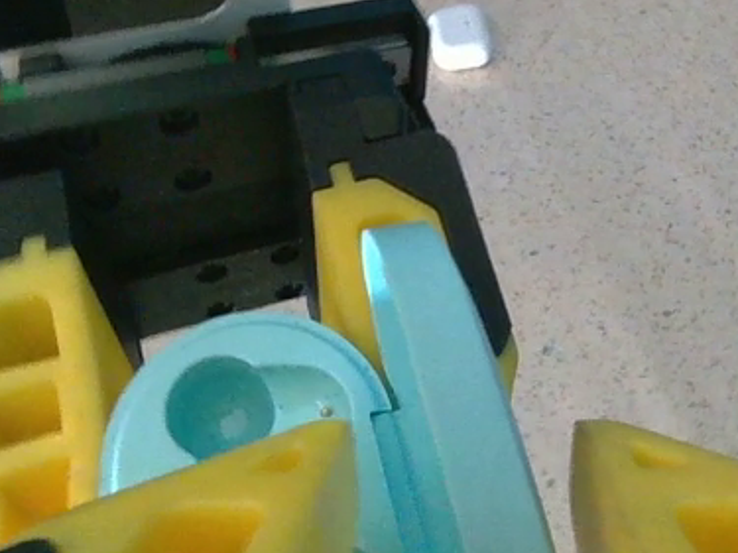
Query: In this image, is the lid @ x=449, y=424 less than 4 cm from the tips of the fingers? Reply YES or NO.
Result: YES
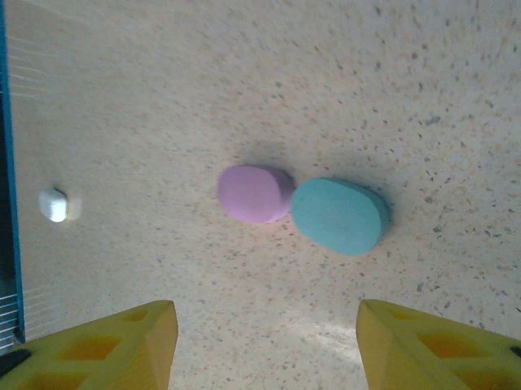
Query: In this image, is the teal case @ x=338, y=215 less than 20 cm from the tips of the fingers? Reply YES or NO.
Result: YES
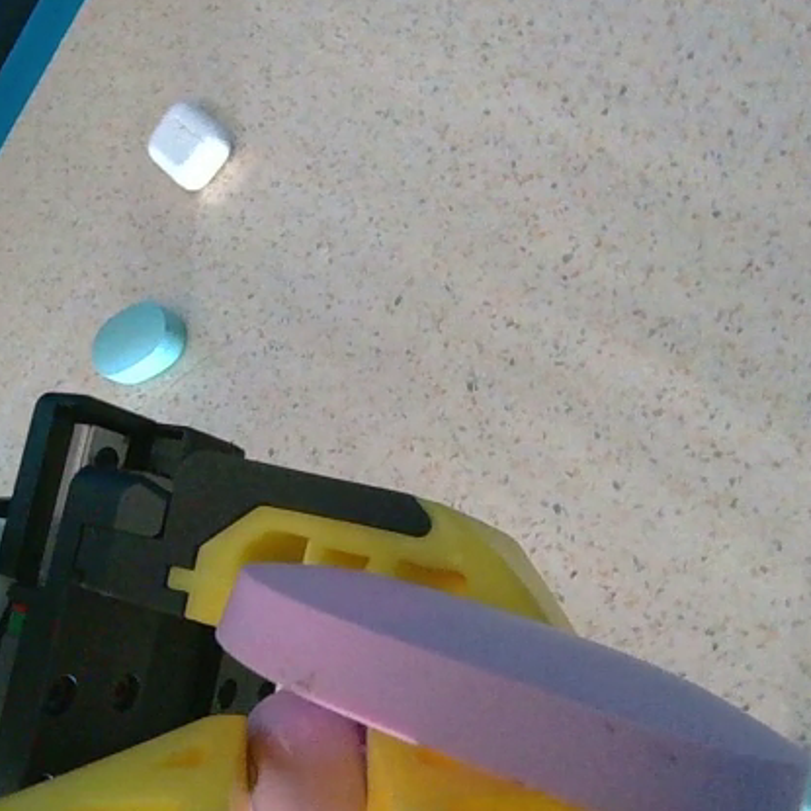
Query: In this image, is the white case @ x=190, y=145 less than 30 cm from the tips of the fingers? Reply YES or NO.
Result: NO
